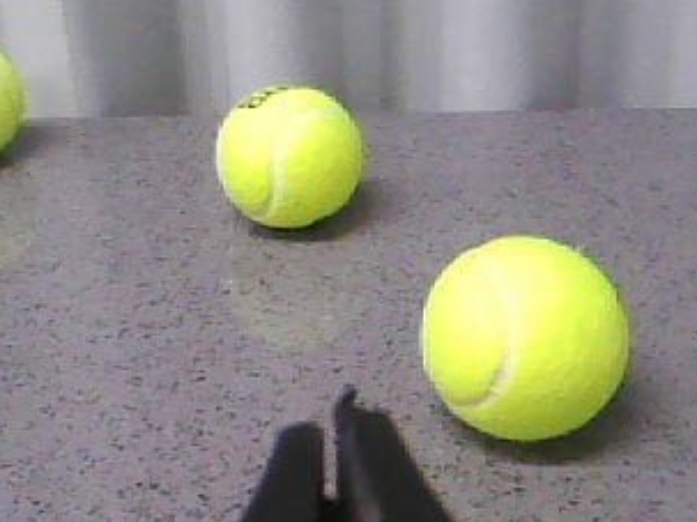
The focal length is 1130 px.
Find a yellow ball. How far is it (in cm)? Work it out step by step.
Pixel: (290, 150)
Opposite edges: (217, 156), (364, 156)
Apparent size = 364 − 217 = 147 px
Physical size ≈ 6.8 cm
Depth = focal length × physical size / apparent size = 1130 × 6.8 / 147 = 52.3 cm
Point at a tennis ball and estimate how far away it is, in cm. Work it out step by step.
Pixel: (525, 332)
Opposite edges: (422, 339), (629, 339)
Apparent size = 629 − 422 = 207 px
Physical size ≈ 6.6 cm
Depth = focal length × physical size / apparent size = 1130 × 6.6 / 207 = 36.0 cm
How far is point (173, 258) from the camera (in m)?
0.516
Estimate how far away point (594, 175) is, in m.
0.587
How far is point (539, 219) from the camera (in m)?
0.540
